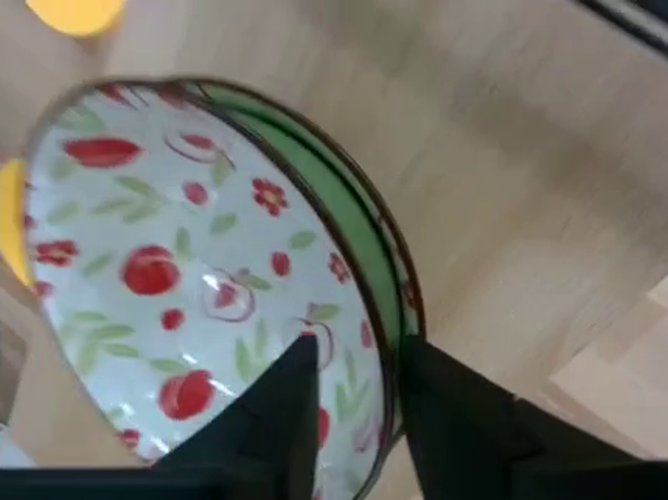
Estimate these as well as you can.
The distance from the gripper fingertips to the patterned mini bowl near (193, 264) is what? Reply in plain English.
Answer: I'd put it at 75 mm.
